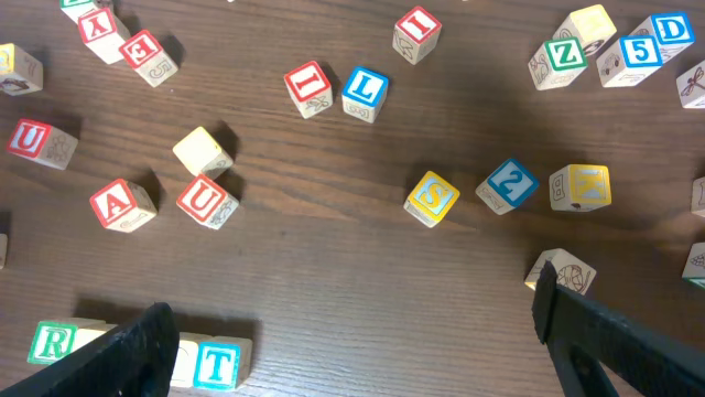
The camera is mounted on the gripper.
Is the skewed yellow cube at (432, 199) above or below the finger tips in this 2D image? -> Above
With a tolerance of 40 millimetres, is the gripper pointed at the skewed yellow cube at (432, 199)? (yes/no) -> No
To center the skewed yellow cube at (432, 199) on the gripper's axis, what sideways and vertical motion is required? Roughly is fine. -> 62 millimetres to the right and 42 millimetres down
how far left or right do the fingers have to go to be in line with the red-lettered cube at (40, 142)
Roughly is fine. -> 255 millimetres to the left
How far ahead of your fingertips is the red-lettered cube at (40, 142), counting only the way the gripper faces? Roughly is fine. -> 209 millimetres
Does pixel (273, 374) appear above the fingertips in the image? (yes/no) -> No
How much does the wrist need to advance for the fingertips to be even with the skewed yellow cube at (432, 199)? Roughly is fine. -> 173 millimetres
